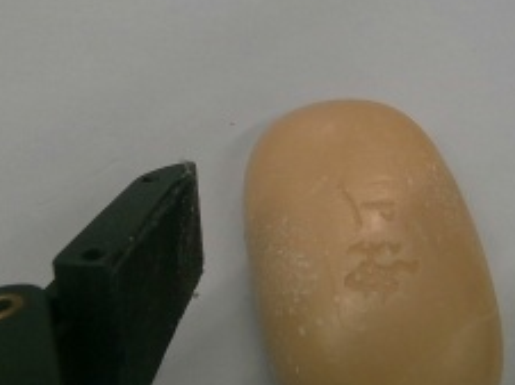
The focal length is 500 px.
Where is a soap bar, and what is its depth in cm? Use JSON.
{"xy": [379, 310], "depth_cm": 11.1}
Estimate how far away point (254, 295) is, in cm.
12.4
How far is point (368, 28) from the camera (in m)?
0.185
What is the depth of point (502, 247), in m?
0.145
